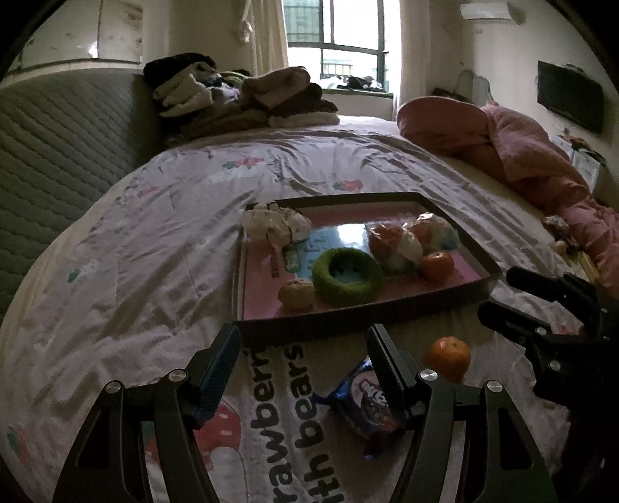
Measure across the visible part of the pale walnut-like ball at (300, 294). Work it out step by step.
True span ≈ 3.5 cm
Edge pixels: (277, 294), (315, 294)
Span in pixels = 315 − 277 = 38 px
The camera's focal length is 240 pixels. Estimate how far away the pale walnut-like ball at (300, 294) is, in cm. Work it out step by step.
Depth = focal length × true span ÷ span in pixels = 240 × 3.5 ÷ 38 = 22.1 cm
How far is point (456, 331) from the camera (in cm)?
20.1
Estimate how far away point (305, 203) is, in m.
0.372
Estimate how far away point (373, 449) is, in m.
0.119
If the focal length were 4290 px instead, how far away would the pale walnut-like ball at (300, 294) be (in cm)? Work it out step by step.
Depth = focal length × true span ÷ span in pixels = 4290 × 3.5 ÷ 38 = 395.1 cm
